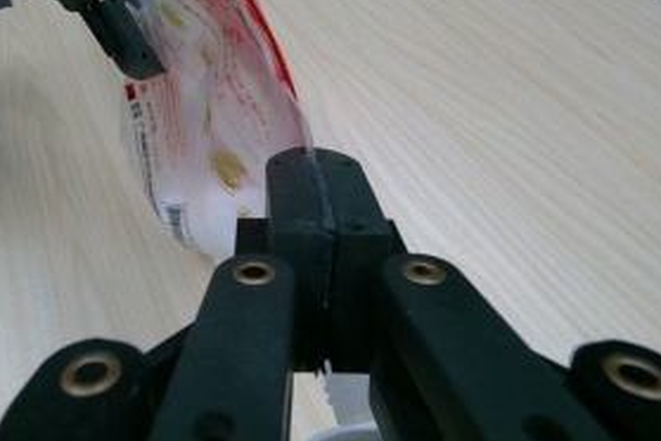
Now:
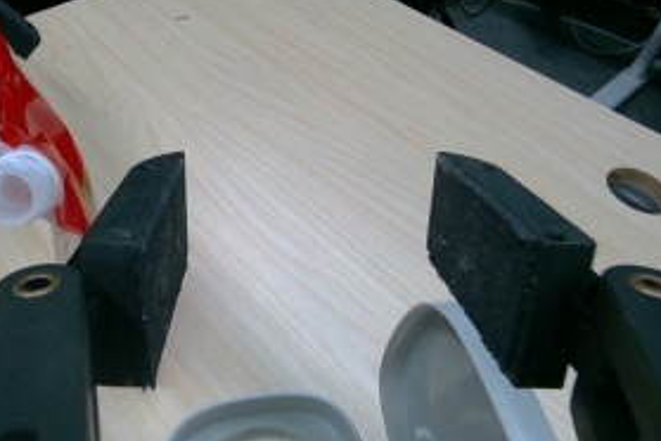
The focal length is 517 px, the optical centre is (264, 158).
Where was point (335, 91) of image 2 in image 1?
[508, 57]
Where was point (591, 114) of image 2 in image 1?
out of view
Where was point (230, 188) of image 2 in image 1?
[372, 153]
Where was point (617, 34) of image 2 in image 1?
out of view
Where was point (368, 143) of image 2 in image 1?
[544, 124]
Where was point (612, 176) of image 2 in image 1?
out of view
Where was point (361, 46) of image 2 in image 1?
[546, 8]
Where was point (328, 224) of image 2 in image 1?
[484, 213]
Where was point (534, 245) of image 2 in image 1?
on the gripper
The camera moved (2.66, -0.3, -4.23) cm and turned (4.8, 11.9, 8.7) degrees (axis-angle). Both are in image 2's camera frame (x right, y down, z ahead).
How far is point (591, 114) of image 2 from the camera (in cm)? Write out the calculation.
Match in image 1: out of view, so can't triangulate
Estimated depth ≈ 47.1 cm
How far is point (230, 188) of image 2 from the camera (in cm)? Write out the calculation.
Match in image 1: (372, 153)
Lens distortion: small
With the camera's turn undone = (372, 153) rotated by (-4.8, -11.9, -8.7) degrees = (265, 188)
Parallax in x = 265 - 230 = 35 px
Pixels from centre = 265 - 264 = 1 px
Depth = (focal length · move right - pixels from centre · move ahead) / parallax = (517 · 2.66 - 1 · (-4.23)) / 35 = (1375.22 - (-4.23)) / 35 = 1379.45 / 35 = 39.4 cm
